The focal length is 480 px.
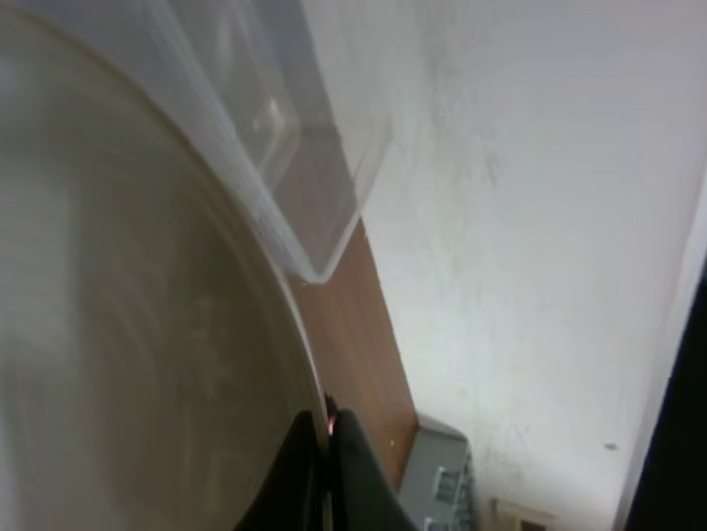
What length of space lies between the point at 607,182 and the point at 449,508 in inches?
24.76

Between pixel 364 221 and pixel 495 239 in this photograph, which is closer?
pixel 495 239

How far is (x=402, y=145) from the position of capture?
544mm

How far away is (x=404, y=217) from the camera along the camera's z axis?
2.017ft

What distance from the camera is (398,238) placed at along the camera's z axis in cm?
64.3

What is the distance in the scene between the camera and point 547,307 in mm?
632

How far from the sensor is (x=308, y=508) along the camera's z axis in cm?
6.2

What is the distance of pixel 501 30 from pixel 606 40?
85 mm

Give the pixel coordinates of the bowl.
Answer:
(52,325)

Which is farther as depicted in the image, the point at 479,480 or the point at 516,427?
the point at 479,480

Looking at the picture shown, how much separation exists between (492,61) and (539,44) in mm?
42

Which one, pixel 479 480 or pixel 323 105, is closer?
pixel 323 105

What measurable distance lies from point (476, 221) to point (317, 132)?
0.218 meters

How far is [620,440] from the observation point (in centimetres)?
76.6

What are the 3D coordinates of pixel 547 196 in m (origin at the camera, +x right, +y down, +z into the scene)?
(0.207, -0.074, 0.522)

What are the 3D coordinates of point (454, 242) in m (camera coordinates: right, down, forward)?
(0.127, -0.029, 0.614)

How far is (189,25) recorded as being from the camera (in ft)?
1.086

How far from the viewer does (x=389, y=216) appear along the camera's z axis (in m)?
0.622
